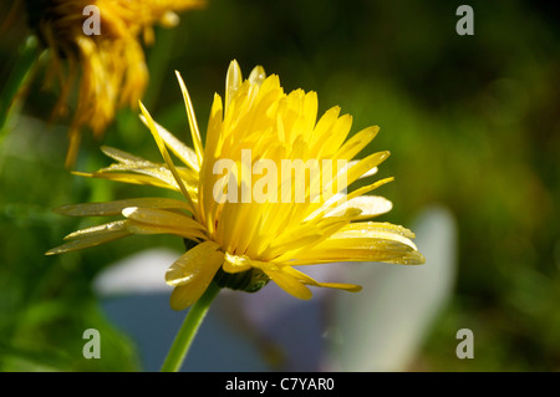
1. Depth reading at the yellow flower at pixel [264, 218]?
197 mm
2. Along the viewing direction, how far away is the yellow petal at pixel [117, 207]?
200 mm
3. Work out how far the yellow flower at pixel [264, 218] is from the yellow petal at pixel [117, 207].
26 mm
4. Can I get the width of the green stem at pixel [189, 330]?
3 mm
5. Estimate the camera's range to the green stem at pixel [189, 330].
202 mm
